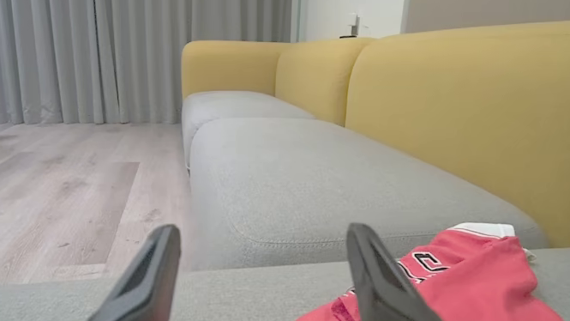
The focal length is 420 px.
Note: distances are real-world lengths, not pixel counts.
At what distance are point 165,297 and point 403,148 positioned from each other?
1.235m

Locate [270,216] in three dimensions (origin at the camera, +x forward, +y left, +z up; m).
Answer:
(0.639, 0.023, -0.087)

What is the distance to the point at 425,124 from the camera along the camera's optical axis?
1.160 m

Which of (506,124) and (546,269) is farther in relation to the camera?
(506,124)

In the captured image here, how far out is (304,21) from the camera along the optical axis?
3240 mm

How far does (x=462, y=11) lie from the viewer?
1520 mm

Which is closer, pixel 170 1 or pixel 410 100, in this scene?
pixel 410 100

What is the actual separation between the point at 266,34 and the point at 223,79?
40.49 inches

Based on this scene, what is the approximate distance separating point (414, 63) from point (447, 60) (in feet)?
0.503

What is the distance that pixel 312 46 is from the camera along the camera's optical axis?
7.164 ft

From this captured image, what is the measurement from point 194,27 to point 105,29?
0.685m

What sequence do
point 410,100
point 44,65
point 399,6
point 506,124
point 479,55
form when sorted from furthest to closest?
point 44,65 > point 399,6 > point 410,100 > point 479,55 > point 506,124

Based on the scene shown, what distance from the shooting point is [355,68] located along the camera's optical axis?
1.639m

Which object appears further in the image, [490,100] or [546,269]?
[490,100]

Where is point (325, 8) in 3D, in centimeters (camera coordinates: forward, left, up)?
(282.8, -25.4, 97.0)

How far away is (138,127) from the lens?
3303 millimetres

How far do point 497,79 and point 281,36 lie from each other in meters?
2.925

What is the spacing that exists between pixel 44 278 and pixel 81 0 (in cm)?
277.1

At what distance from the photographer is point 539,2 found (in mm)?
1196

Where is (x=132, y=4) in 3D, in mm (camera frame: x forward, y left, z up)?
(3290, 1175, 1192)

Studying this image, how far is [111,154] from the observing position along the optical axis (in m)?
2.409

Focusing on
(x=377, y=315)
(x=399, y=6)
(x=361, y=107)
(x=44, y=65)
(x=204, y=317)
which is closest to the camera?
(x=377, y=315)

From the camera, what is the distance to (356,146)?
43.85 inches
